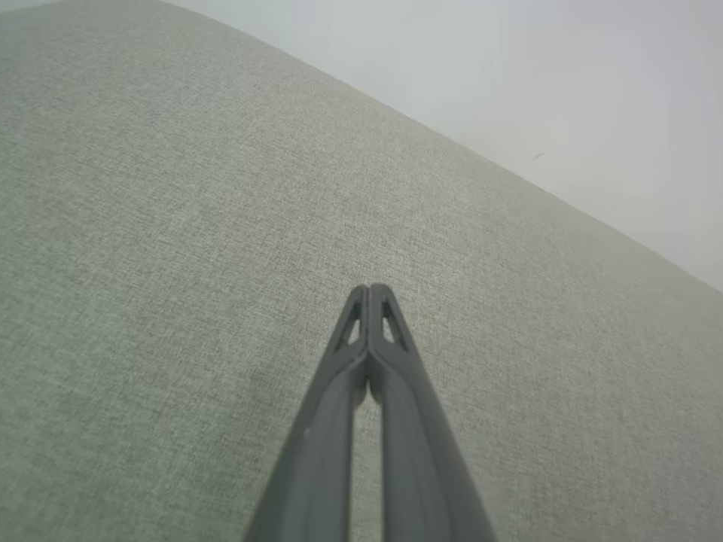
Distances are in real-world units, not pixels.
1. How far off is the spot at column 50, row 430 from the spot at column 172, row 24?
37.8 cm
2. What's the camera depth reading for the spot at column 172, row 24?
34.7 cm
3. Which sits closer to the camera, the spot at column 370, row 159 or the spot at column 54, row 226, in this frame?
the spot at column 54, row 226
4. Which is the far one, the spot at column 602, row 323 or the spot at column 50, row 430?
the spot at column 602, row 323
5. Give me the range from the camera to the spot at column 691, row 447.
22.5 cm
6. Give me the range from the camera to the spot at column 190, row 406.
13.7 cm
